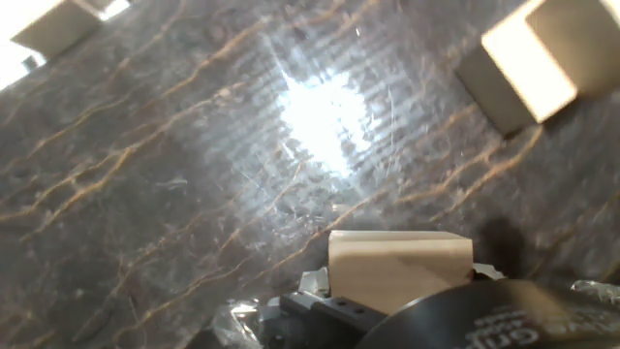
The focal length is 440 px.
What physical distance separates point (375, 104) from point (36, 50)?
0.782ft

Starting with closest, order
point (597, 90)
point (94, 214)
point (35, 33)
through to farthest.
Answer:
point (597, 90) < point (35, 33) < point (94, 214)

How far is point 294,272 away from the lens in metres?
0.316

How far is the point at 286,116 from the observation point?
0.316 metres

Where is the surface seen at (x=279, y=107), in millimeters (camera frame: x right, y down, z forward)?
(-27, -51, 316)

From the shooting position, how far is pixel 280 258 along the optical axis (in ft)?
1.037

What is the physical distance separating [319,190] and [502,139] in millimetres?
135

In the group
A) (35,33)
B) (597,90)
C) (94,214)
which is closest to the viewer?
(597,90)

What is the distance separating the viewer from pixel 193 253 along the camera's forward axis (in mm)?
317

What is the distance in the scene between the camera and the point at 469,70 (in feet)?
0.957

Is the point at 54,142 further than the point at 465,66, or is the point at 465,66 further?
the point at 54,142

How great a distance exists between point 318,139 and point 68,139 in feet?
0.594

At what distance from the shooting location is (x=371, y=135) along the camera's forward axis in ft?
1.032

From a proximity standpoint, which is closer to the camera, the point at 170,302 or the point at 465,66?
the point at 465,66

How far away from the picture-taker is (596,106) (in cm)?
31.1

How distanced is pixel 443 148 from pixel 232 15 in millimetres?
178

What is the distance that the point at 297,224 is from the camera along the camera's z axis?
0.316 m

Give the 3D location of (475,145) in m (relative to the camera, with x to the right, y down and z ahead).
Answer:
(0.113, -0.022, 0.313)

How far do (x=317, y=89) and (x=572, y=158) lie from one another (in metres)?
0.187

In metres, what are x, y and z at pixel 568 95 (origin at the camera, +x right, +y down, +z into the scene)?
(0.145, -0.047, 0.253)

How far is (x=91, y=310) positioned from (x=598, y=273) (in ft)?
1.190

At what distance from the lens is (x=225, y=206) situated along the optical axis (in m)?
0.317

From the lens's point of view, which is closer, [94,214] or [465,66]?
[465,66]
